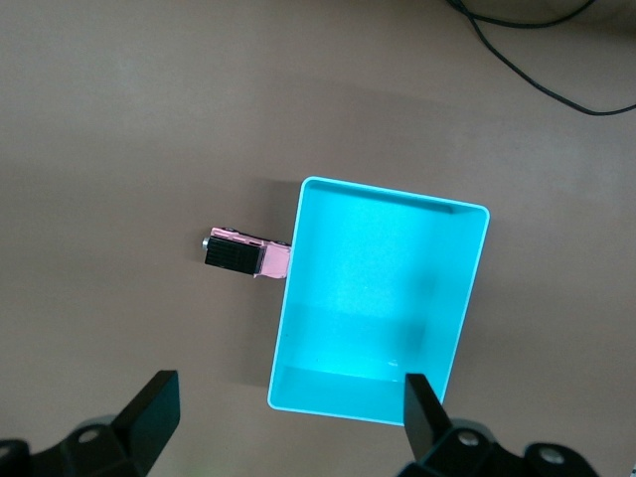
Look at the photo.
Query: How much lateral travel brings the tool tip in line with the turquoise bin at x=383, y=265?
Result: Right 4.4 in
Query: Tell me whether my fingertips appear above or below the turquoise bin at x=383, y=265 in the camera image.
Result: Below
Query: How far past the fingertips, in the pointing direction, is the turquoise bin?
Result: ~17.0 in
